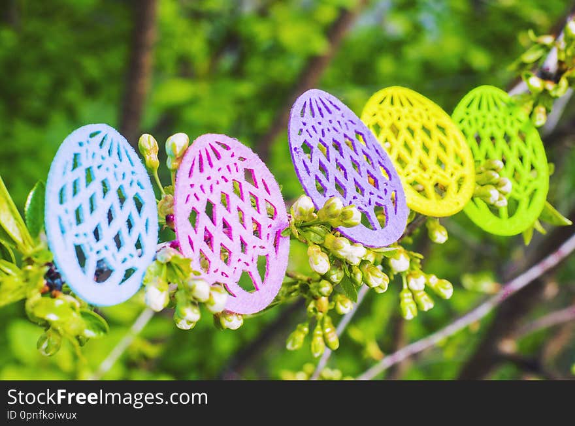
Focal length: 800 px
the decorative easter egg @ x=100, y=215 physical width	3.5 cm.
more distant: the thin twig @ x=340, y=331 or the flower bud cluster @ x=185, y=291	The thin twig.
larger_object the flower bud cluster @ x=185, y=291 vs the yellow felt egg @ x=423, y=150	The yellow felt egg.
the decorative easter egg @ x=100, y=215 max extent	5.7 cm.
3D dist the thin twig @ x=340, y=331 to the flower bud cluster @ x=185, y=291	13.6 cm.
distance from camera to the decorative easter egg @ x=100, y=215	25.1 cm.
